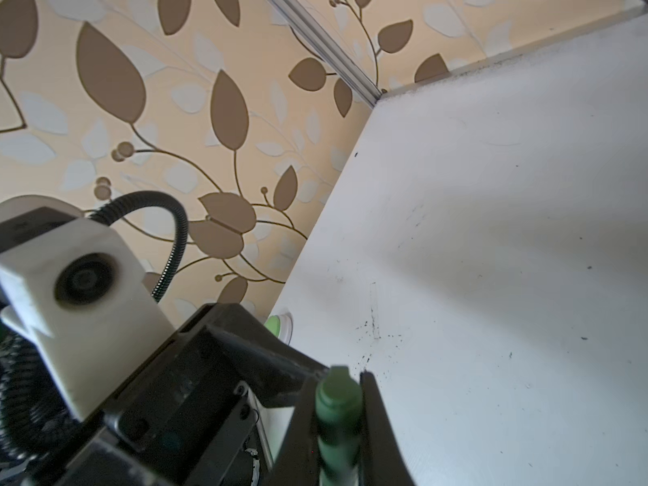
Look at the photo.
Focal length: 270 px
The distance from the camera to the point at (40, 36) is 472mm.
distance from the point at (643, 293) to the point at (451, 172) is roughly 247mm
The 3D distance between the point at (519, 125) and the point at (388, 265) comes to 248mm.
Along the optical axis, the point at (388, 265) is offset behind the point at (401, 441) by 121mm.
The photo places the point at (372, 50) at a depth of 594mm.
